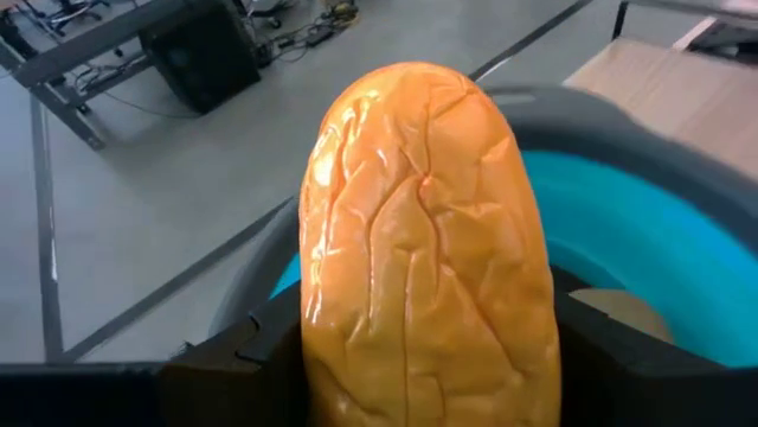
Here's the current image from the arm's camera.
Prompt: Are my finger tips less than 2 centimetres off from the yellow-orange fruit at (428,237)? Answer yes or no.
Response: No

